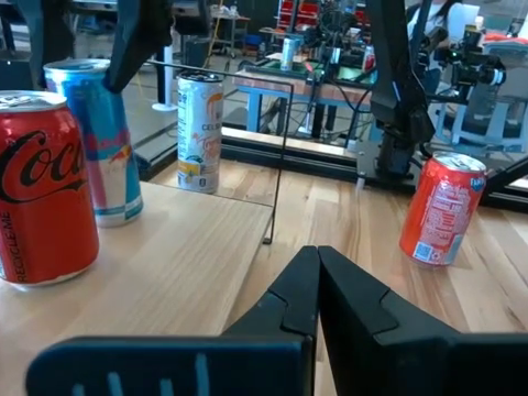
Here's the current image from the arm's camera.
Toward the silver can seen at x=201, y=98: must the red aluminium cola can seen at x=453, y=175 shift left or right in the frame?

left

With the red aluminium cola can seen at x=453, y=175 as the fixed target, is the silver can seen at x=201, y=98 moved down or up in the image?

down

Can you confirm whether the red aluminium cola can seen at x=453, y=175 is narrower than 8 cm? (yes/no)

Yes.

